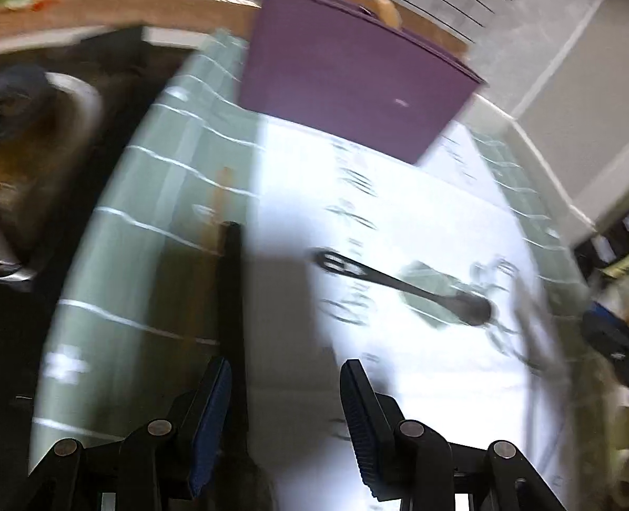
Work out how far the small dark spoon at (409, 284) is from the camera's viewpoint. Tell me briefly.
Close to 19.9 centimeters.
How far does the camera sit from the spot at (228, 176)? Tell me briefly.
About 18.8 centimeters.
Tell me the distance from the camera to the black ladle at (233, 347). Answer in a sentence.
It's 13.4 centimeters away.
